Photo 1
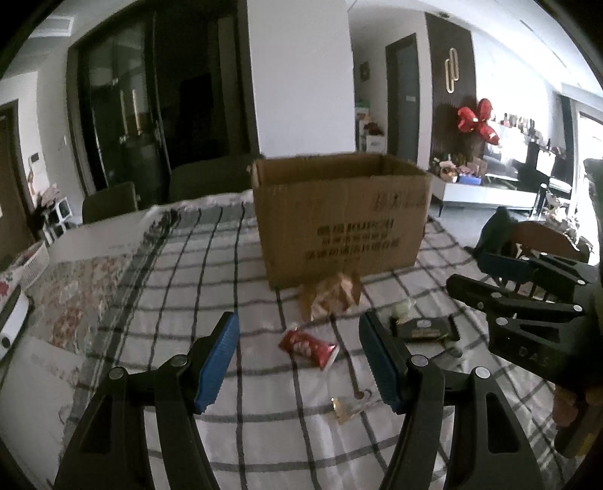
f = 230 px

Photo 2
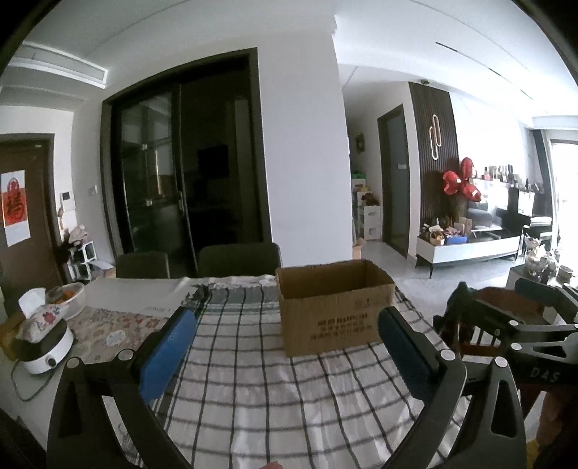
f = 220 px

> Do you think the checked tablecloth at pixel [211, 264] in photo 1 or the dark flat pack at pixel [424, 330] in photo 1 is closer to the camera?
dark flat pack
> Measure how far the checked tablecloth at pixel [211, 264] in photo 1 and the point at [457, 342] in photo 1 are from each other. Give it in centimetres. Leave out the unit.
38.7
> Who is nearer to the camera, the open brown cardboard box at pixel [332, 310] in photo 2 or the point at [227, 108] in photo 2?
open brown cardboard box at pixel [332, 310] in photo 2
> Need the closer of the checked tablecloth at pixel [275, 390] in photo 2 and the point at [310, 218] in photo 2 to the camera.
checked tablecloth at pixel [275, 390] in photo 2
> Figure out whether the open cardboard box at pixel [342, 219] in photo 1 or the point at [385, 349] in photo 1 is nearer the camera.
point at [385, 349] in photo 1
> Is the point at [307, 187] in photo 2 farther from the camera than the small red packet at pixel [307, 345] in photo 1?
yep
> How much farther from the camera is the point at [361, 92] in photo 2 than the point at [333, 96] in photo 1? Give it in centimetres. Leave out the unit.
127.7
